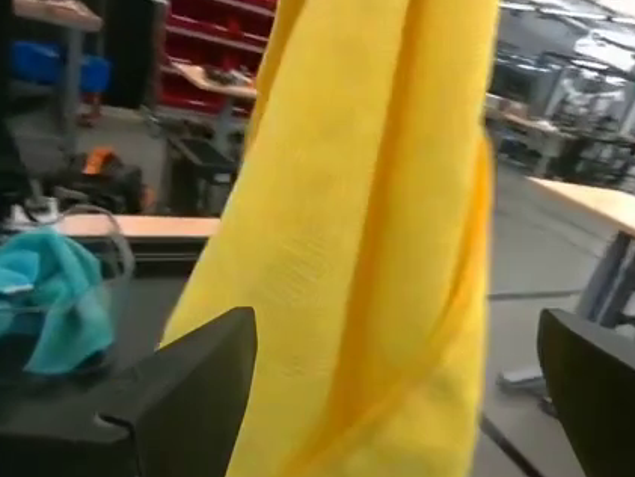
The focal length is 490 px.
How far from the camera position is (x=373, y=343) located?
0.15m

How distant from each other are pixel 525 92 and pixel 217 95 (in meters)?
3.63

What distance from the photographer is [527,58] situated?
17.407 ft

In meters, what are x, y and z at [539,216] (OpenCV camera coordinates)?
(2.218, -0.219, 4.719)

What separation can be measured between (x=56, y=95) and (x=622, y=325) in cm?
381.9

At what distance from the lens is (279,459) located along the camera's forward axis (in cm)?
14.3

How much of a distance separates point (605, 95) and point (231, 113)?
13.073 feet

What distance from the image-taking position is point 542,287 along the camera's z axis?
3.18 meters

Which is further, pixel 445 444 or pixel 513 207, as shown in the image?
pixel 513 207

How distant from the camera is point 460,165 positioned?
150 mm

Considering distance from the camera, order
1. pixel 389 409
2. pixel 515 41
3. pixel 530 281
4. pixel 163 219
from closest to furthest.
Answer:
pixel 389 409 → pixel 163 219 → pixel 530 281 → pixel 515 41

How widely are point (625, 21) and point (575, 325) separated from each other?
6177mm

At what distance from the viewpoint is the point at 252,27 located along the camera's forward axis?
429.8 centimetres

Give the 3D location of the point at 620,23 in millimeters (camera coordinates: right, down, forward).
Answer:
(3193, -2266, 4888)

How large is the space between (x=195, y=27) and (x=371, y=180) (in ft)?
14.66

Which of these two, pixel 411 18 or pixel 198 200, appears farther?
pixel 198 200

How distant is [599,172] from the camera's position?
5038mm

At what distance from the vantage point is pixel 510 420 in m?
1.93

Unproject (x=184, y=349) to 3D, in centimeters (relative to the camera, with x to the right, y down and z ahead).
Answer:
(-2.2, 1.8, 8.2)

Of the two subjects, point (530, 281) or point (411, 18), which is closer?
point (411, 18)

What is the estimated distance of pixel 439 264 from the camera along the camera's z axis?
14.8cm

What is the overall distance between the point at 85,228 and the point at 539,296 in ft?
9.76

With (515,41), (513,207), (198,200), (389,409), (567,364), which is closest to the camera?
(567,364)
